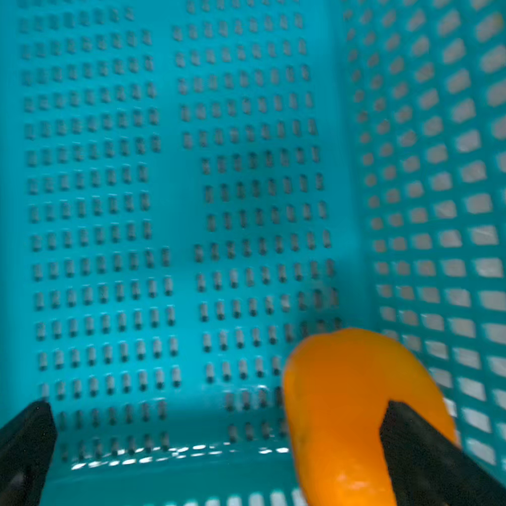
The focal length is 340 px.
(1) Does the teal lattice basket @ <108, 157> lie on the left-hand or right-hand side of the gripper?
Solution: Left.
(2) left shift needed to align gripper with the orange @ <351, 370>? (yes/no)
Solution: No.
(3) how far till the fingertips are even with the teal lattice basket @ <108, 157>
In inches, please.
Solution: 5 in.
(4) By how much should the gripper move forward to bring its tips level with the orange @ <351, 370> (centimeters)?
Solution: 3 cm.
